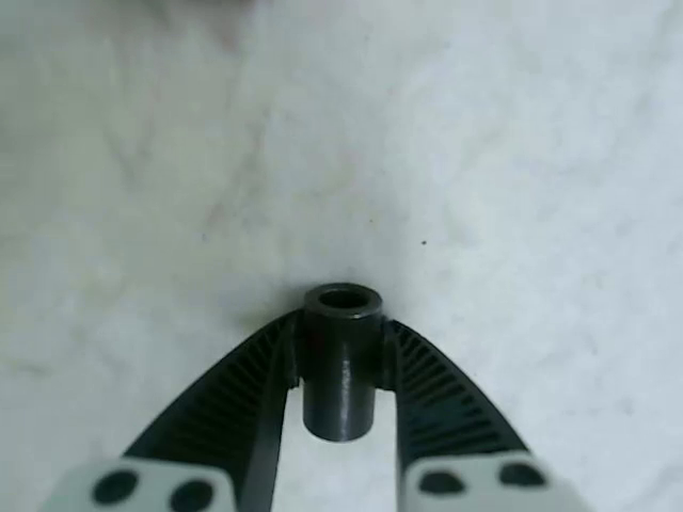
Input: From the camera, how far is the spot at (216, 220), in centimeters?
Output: 11.2 centimeters
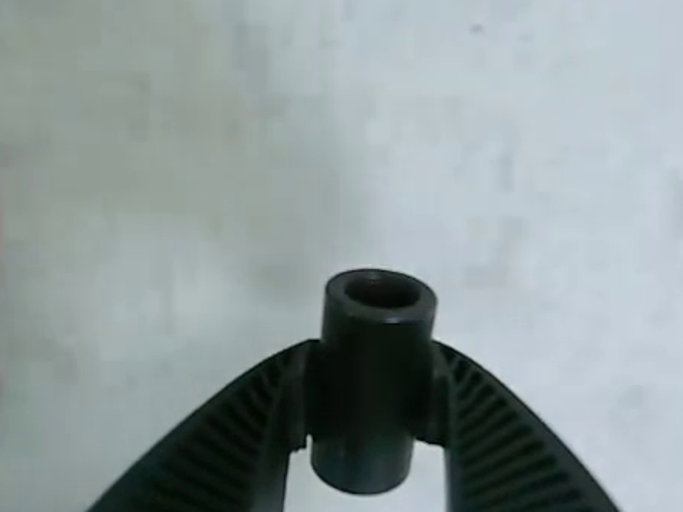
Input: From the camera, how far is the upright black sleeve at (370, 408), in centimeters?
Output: 11.6 centimeters
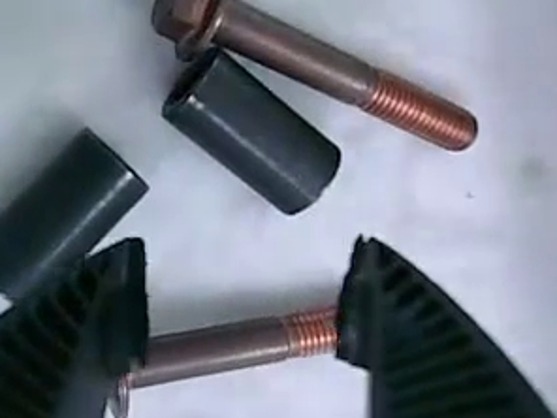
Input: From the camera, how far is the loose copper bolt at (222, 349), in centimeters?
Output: 18.0 centimeters
